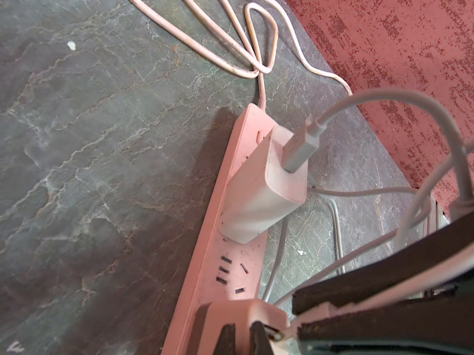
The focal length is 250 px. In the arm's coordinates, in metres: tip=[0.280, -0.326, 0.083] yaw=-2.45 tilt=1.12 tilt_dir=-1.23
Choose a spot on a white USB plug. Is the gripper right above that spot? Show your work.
White USB plug: pixel (316, 315)
Going straight down, the gripper lands at: (205, 338)
Error right in the image ≈ 0.014 m
Error up in the image ≈ 0.005 m
Image right, in the arm's axes = (cos(yaw), sin(yaw)) = (cos(-2.45), sin(-2.45)) = (-0.770, -0.638)
Image up, in the arm's axes = (-sin(yaw), cos(yaw)) = (0.638, -0.770)
Move = error right × image right + error up × image up = 0.014 × (-0.770, -0.638) + 0.005 × (0.638, -0.770) = (-0.008, -0.013) m
New position = tip + move = (0.280, -0.326) + (-0.008, -0.013) = (0.272, -0.339) m
Distance to move = √((-0.008)² + (-0.013)²) = 0.015 m
Lined up (within 0.02 m)? 0.015 < 0.02, so yes
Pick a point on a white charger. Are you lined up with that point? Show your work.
White charger: pixel (265, 193)
Going straight down, the gripper lands at: (205, 338)
Error right in the image ≈ 0.007 m
Error up in the image ≈ 0.058 m
Image right, in the arm's axes = (cos(yaw), sin(yaw)) = (cos(-2.45), sin(-2.45)) = (-0.770, -0.638)
Image up, in the arm's axes = (-sin(yaw), cos(yaw)) = (0.638, -0.770)
Move = error right × image right + error up × image up = 0.007 × (-0.770, -0.638) + 0.058 × (0.638, -0.770) = (0.032, -0.049) m
New position = tip + move = (0.280, -0.326) + (0.032, -0.049) = (0.312, -0.375) m
Distance to move = √(0.032² + (-0.049)²) = 0.059 m
Lined up (within 0.02 m)? 0.059 ≥ 0.02, so no
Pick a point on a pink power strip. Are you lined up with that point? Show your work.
Pink power strip: pixel (228, 250)
Going straight down, the gripper lands at: (205, 338)
Error right in the image ≈ 0.020 m
Error up in the image ≈ 0.048 m
Image right, in the arm's axes = (cos(yaw), sin(yaw)) = (cos(-2.45), sin(-2.45)) = (-0.770, -0.638)
Image up, in the arm's axes = (-sin(yaw), cos(yaw)) = (0.638, -0.770)
Move = error right × image right + error up × image up = 0.020 × (-0.770, -0.638) + 0.048 × (0.638, -0.770) = (0.015, -0.050) m
New position = tip + move = (0.280, -0.326) + (0.015, -0.050) = (0.295, -0.376) m
Distance to move = √(0.015² + (-0.050)²) = 0.052 m
Lined up (within 0.02 m)? 0.052 ≥ 0.02, so no
